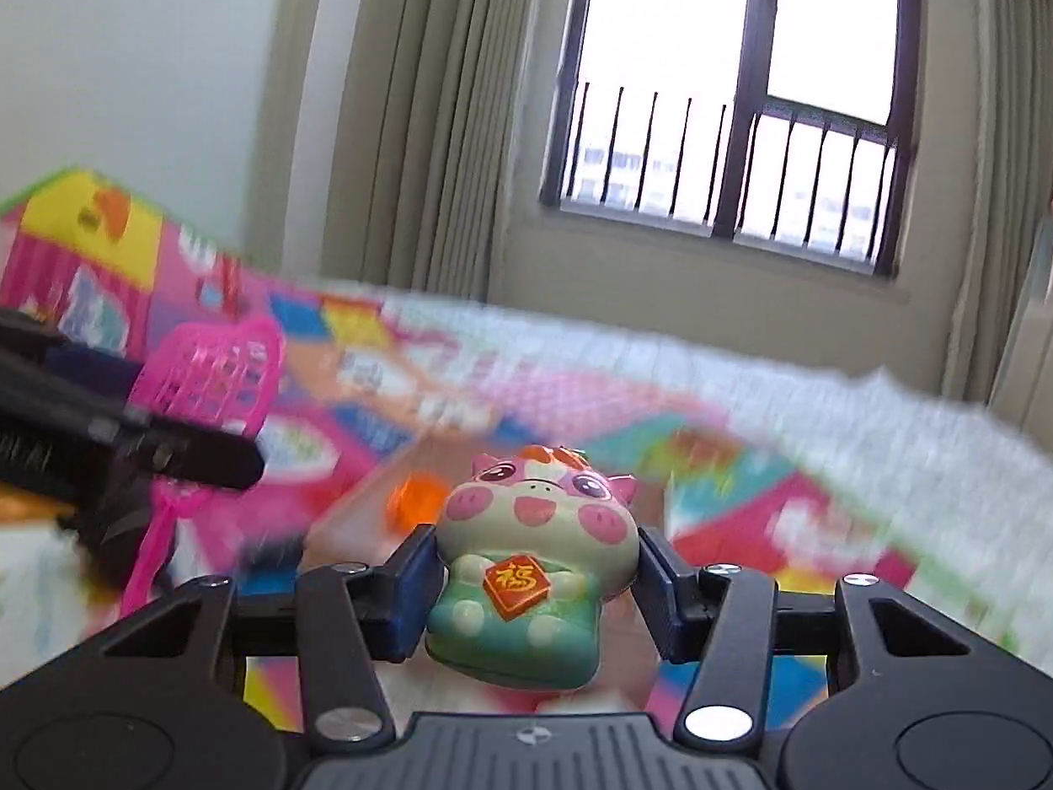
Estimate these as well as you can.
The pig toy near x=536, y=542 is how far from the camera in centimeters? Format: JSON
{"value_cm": 12.2}
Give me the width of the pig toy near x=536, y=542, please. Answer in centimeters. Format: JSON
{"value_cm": 4.0}
